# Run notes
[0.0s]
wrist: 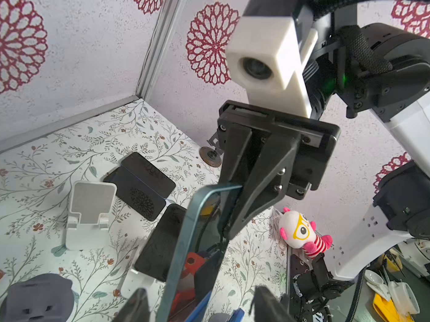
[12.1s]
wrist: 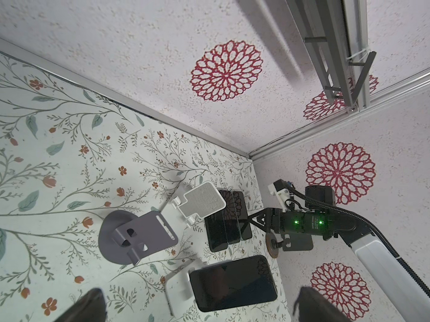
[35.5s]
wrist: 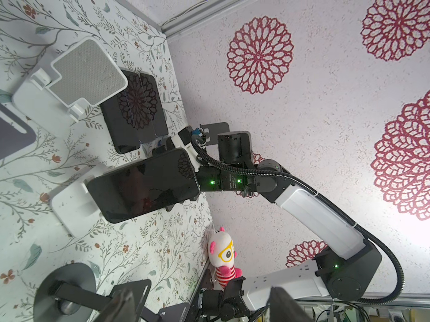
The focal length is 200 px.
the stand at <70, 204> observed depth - 11.3 inches.
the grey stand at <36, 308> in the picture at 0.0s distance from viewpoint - 10.0 inches.
